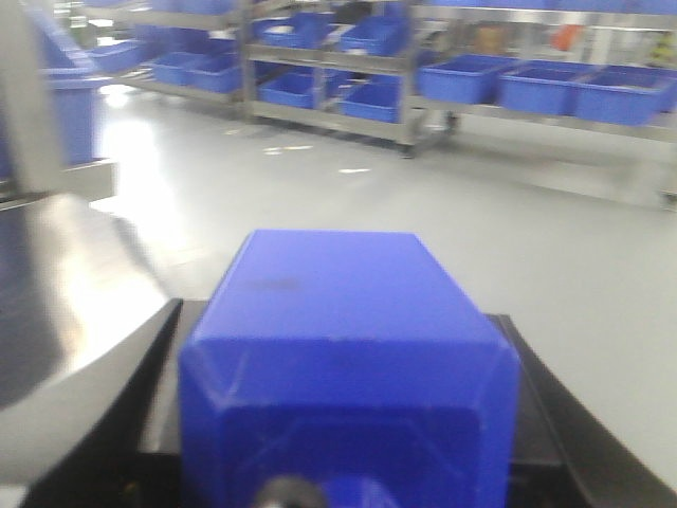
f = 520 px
How much farther the point at column 657, row 398 is than the point at column 366, row 236 from the camera: 135.0 cm.
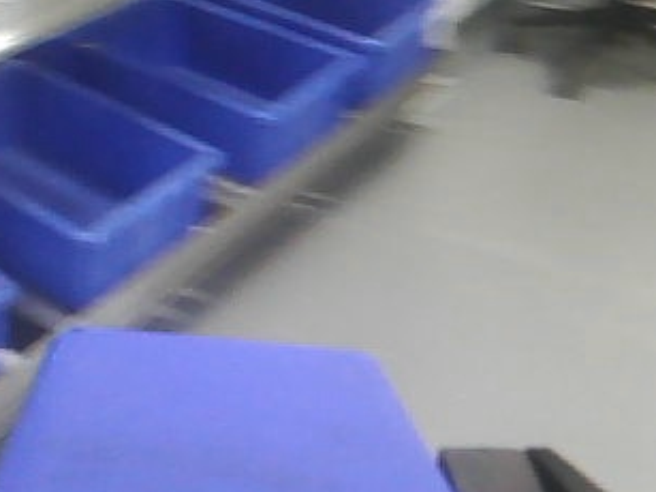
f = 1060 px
How much farther the point at column 400, row 212 is than the point at column 607, row 396 from the camera: 56.5 cm.
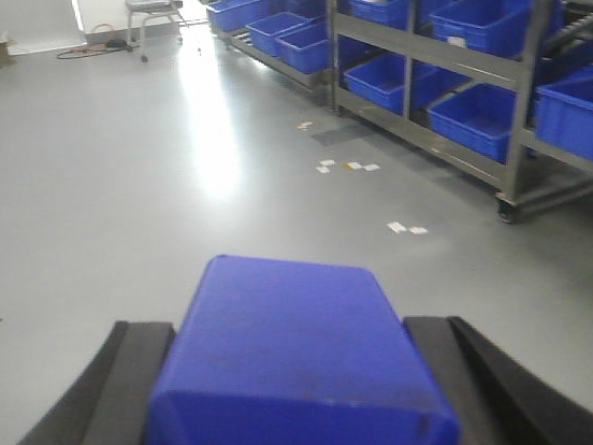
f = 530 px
How much farther the point at column 407, row 169 is than the point at column 95, row 338 from the camera: 84.9 cm.
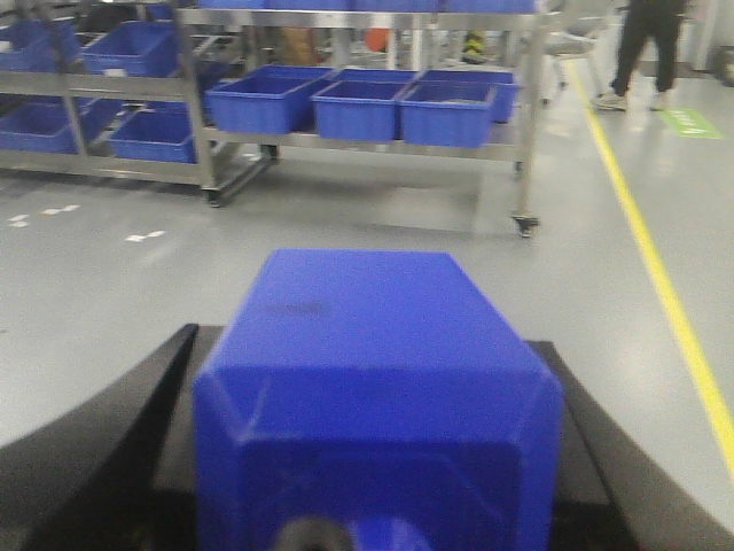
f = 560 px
How much farther the point at column 608, row 238 is than the point at column 367, row 324 from the camera: 221.4 cm.
